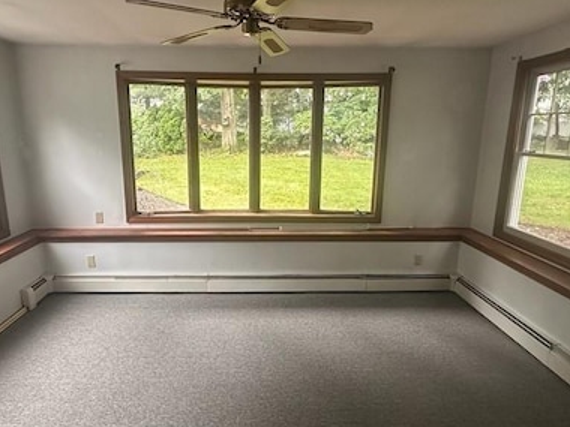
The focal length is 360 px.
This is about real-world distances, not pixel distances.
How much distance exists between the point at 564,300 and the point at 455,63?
7.21ft

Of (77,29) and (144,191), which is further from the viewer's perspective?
(144,191)

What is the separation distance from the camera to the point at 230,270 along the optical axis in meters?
3.54

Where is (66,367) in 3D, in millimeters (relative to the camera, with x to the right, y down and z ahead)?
(-1470, 1032, 2308)

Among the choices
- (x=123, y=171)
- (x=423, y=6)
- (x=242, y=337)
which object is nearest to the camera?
(x=423, y=6)

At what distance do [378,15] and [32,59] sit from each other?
117 inches

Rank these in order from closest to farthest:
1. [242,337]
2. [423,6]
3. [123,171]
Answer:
[423,6] < [242,337] < [123,171]

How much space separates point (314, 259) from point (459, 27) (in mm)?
2224

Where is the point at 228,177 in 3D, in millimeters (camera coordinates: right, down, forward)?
(-592, -361, 3612)

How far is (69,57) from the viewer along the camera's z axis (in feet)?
10.3

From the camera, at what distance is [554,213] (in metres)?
2.89

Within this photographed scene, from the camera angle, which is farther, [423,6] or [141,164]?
[141,164]

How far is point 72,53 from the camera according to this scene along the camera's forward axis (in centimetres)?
313

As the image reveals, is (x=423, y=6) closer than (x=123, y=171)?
Yes

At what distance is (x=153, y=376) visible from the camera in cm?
227

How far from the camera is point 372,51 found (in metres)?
3.39

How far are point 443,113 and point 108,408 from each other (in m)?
3.61

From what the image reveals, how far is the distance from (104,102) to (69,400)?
8.16 ft

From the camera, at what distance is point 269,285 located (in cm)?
356

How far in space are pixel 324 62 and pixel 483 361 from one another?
2750 millimetres

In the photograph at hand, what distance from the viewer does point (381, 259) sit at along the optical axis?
3.63 metres

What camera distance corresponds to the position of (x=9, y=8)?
2.12 metres

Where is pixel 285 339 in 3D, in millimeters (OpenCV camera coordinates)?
(-14, 968, 2775)
